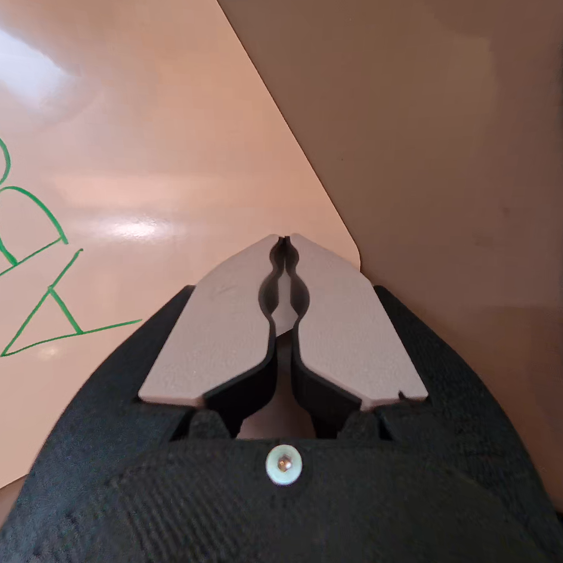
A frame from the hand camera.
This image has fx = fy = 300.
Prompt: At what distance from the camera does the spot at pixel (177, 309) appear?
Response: Its depth is about 0.088 meters.

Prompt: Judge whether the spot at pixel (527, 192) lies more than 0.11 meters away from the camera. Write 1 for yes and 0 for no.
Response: 1

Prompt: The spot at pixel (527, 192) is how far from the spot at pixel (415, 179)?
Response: The distance is about 0.054 meters.

